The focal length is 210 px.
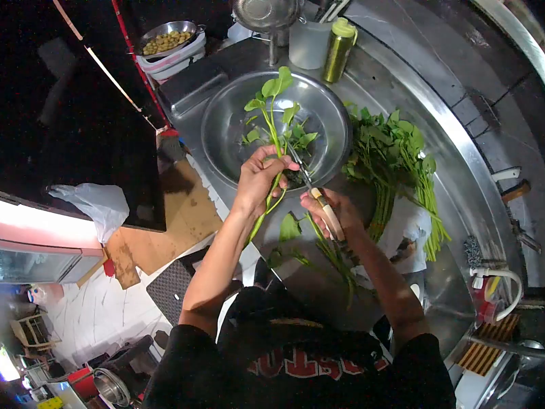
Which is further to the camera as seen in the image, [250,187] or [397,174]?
[397,174]

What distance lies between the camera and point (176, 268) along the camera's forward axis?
2.793 ft

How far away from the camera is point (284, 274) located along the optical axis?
0.522 meters

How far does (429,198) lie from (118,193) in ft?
3.828

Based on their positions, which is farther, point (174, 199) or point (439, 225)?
point (174, 199)

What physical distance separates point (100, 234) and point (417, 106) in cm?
111.5

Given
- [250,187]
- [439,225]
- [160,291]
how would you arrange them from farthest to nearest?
1. [160,291]
2. [439,225]
3. [250,187]

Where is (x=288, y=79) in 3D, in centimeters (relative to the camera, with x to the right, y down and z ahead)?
(2.6, -20.2, 29.4)

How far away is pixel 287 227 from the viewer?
21.41 inches

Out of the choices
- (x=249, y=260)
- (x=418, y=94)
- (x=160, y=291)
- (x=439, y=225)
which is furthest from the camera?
(x=249, y=260)

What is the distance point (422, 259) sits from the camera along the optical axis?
0.506 m

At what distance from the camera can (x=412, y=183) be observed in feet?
1.709

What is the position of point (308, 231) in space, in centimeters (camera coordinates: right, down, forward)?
(9.4, 7.2, 54.2)

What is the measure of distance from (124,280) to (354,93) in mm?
1804

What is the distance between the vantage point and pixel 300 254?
1.736 feet

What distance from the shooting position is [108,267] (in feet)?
3.970

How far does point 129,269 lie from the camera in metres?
1.224

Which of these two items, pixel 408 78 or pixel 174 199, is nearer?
pixel 408 78

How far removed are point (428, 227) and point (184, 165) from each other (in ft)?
4.696

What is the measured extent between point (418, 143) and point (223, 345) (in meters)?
0.877

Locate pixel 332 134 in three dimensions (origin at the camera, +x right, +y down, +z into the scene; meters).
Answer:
(0.166, -0.193, 0.537)

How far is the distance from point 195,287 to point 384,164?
0.550 meters

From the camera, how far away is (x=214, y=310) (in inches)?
12.79
